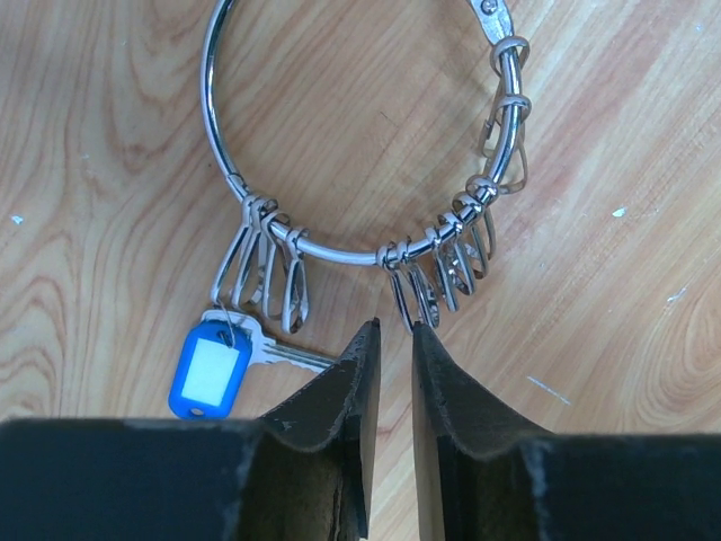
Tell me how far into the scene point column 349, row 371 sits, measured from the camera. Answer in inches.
4.1
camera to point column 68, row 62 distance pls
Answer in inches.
5.3
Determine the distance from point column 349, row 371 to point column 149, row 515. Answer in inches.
2.9
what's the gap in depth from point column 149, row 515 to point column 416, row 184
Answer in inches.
4.5
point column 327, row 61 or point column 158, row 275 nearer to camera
point column 327, row 61
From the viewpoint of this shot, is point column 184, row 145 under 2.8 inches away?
No
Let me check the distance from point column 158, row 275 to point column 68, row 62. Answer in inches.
2.5
